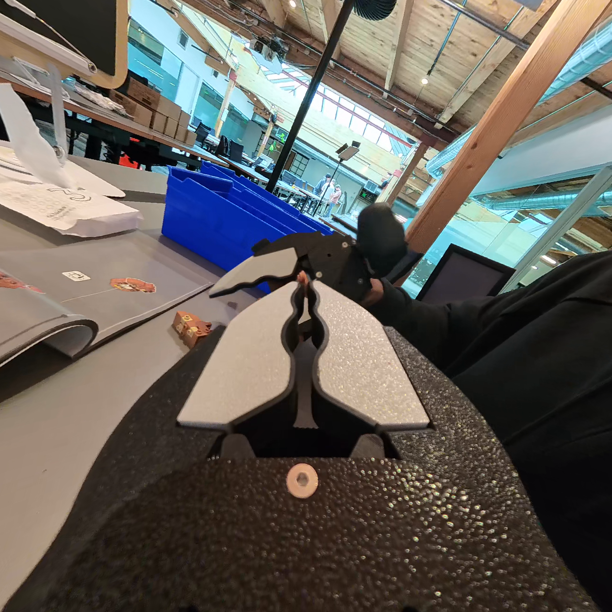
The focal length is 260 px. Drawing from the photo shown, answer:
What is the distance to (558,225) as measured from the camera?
2.52m

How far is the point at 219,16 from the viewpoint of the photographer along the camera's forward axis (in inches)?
194.62

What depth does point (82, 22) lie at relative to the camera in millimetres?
382

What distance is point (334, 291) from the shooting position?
11.5 cm

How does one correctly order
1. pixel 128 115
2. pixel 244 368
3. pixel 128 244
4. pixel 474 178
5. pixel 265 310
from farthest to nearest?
pixel 128 115, pixel 474 178, pixel 128 244, pixel 265 310, pixel 244 368

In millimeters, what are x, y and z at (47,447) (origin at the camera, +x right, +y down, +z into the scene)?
(-136, 74, 135)

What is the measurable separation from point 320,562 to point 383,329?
67mm

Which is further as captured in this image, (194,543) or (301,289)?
(301,289)

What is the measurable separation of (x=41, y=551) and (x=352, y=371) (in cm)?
15.3

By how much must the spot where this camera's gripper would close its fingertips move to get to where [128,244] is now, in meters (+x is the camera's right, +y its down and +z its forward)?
(-0.232, -0.070, 0.194)

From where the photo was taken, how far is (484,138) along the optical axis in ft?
4.89

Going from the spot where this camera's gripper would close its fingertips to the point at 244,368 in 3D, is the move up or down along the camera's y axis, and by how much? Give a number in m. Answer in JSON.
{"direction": "down", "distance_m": 0.030}

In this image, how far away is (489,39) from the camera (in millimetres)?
3108

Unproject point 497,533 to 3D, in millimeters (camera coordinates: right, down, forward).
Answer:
(32, 38, 43)

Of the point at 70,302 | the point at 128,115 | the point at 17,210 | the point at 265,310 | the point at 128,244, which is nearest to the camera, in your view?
the point at 265,310

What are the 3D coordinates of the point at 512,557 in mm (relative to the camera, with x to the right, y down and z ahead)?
(32, 40, 40)

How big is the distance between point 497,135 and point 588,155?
85.99 inches

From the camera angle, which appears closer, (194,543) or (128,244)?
(194,543)

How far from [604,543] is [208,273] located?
0.43 m

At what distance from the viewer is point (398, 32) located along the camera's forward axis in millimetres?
3417

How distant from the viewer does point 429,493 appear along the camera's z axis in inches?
1.87

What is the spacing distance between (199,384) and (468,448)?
2.72 inches

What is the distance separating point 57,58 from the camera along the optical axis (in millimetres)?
366

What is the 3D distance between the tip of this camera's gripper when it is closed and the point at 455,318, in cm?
37.3

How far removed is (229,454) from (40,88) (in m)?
2.13

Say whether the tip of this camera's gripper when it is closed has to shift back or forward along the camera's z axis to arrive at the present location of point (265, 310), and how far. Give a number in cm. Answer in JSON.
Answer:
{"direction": "back", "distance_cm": 4.0}

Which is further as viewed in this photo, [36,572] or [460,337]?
[460,337]
